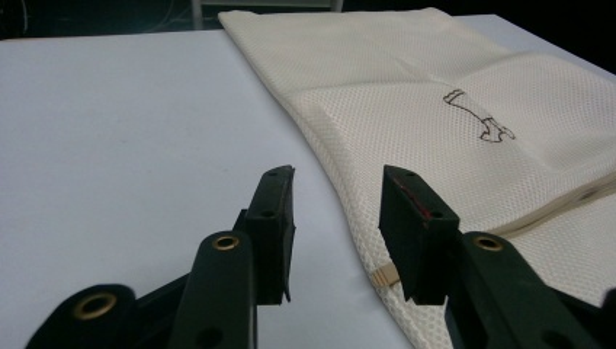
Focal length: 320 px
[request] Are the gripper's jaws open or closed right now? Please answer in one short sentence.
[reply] The gripper's jaws are open.
[request] Which sits closer to the camera, the spot at pixel (x=138, y=258) or the bag seen at (x=449, y=109), in this frame? Use a full sentence.
[reply] Of the two, the spot at pixel (x=138, y=258) and the bag seen at (x=449, y=109), the one nearest the camera is the spot at pixel (x=138, y=258).
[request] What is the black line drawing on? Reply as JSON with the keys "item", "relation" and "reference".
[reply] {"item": "black line drawing", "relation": "on", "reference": "white textured fabric item"}
[request] In this picture, how far from the camera is the spot at pixel (x=347, y=35)? Roughly is fine. Tell me briefly.
[reply] The spot at pixel (x=347, y=35) sits 41 centimeters from the camera.
[request] Estimate how far the bag seen at (x=449, y=109) lies from the spot at pixel (x=138, y=131) in the physical scene. Roughly is fine. Use a full sentence.
[reply] A string stretched from the spot at pixel (x=138, y=131) to the bag seen at (x=449, y=109) would measure 29 centimeters.
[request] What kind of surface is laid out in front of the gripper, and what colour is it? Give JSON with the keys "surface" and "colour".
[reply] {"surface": "smooth flat tabletop", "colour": "white"}
